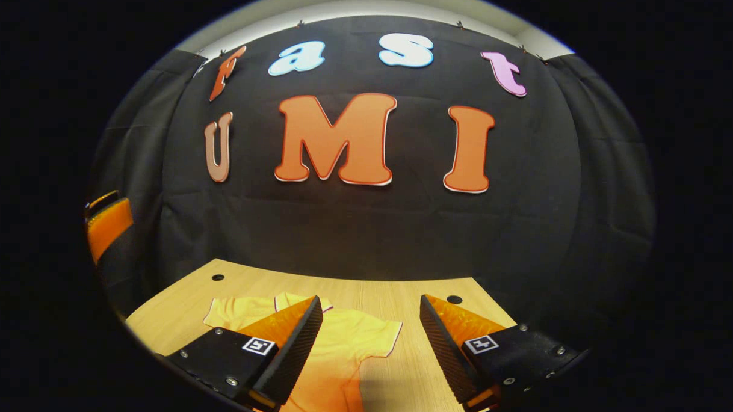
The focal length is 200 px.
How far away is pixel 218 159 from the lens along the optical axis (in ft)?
1.799

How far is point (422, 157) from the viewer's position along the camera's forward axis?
50.7 centimetres

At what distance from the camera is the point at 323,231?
0.582m

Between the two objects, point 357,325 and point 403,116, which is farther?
point 403,116

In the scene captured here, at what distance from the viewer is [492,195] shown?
521mm

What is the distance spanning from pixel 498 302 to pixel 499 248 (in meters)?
0.330

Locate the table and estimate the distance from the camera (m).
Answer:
(414, 293), 0.530 m

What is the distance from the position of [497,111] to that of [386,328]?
78.7cm

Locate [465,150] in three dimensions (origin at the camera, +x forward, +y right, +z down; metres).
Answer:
(0.493, 0.287, -0.186)

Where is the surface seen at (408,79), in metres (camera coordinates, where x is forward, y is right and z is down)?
(0.448, 0.123, -0.430)

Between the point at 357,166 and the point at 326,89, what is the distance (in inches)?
11.48

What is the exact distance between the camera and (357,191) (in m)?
0.542

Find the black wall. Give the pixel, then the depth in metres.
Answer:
(366,233), 0.575 metres

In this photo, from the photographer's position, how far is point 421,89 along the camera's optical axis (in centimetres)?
45.4

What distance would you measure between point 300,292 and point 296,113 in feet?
1.987

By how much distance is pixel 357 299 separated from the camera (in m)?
0.496

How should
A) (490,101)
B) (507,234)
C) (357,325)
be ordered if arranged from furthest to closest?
(507,234), (490,101), (357,325)

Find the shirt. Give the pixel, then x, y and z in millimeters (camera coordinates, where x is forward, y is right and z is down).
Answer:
(343, 342), at (313, -50, 328)

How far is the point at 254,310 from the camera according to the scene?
14.26 inches

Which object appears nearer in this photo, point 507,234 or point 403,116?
point 403,116
